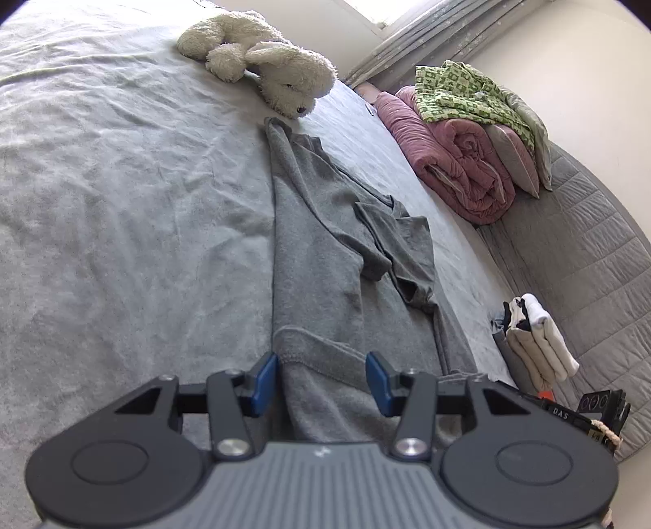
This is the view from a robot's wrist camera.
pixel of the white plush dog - (261, 57)
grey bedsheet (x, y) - (122, 204)
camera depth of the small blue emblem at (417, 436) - not in view
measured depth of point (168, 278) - 15.5 cm
